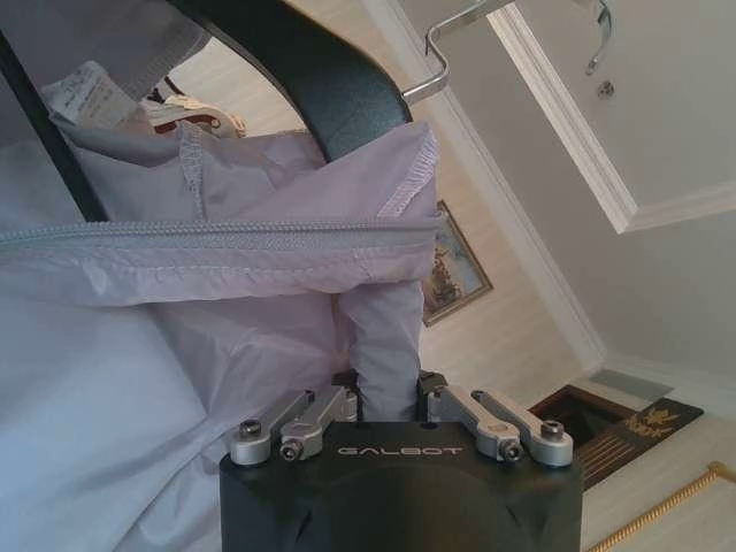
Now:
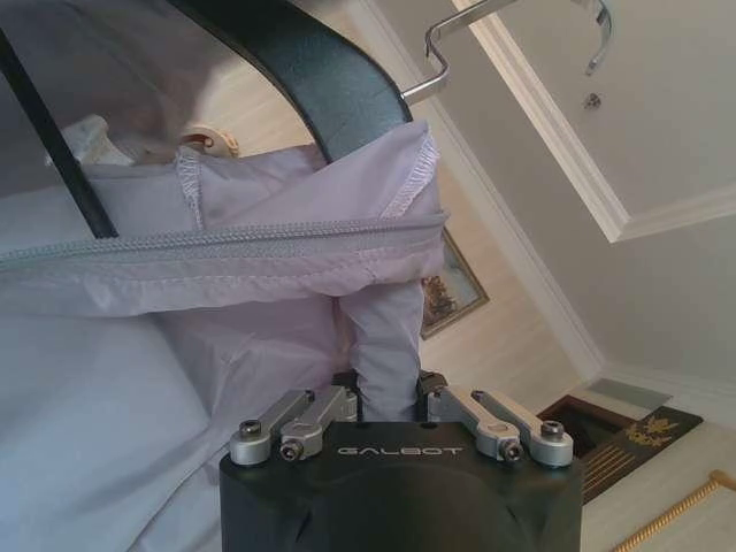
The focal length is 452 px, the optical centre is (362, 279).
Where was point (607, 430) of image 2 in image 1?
[607, 420]
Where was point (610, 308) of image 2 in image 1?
[614, 299]
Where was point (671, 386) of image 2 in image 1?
[672, 379]
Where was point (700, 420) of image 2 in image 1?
[701, 412]
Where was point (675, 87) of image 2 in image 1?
[691, 75]
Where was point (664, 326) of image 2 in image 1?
[668, 317]
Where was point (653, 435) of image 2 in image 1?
[653, 426]
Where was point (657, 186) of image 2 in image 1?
[667, 177]
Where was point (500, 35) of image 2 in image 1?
[512, 16]
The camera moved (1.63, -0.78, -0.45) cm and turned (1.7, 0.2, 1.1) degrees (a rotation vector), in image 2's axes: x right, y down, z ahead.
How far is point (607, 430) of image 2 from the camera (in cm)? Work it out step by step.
Match in image 1: (607, 420)
Lens distortion: small
Without the rotation = (607, 420) rotated by (-1.7, -0.2, -1.1) degrees = (610, 430)
Shift in x = 610 - 607 = 3 px, too small to triangulate
Depth ~ 293.1 cm
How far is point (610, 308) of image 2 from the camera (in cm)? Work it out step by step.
Match in image 1: (614, 299)
Lens distortion: small
Without the rotation = (614, 299) rotated by (-1.7, -0.2, -1.1) degrees = (613, 308)
Shift in x = 613 - 610 = 3 px, too small to triangulate
Depth ~ 305.9 cm
